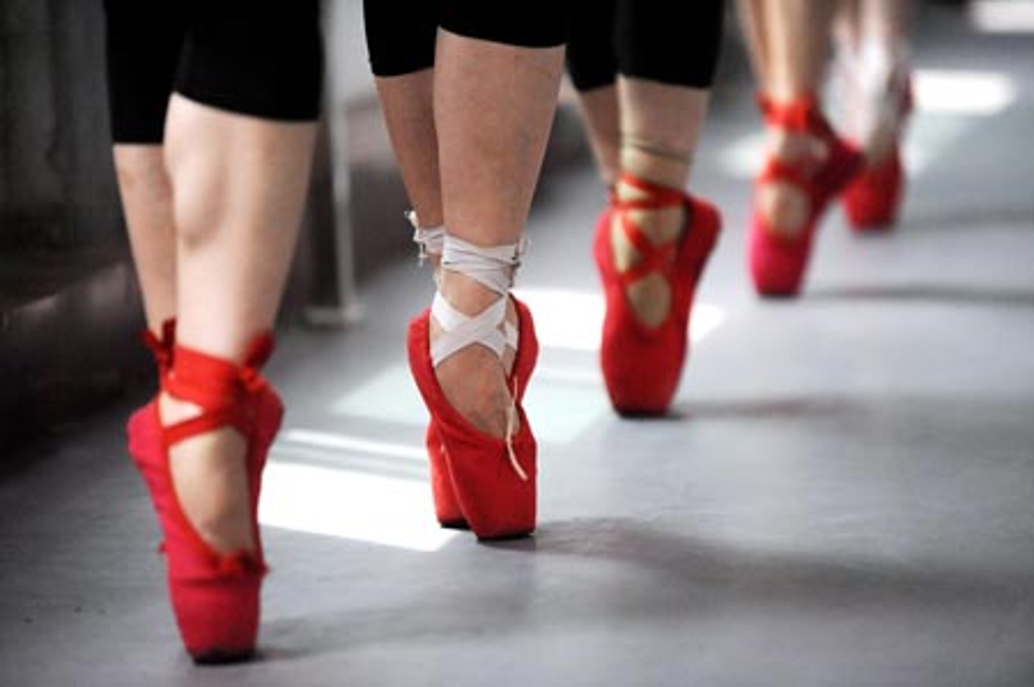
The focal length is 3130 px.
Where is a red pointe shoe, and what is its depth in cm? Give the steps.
Pixel: (187, 554)
Opposite edges: (210, 357), (210, 662)
Span in pixels = 662 - 357 = 305 px
Real span ~ 24.0 cm
Distance = focal length * real span / span in pixels = 3130 * 24.0 / 305 = 246.3 cm
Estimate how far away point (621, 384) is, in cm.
322.8
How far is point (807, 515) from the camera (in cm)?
287.7
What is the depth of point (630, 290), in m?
3.192
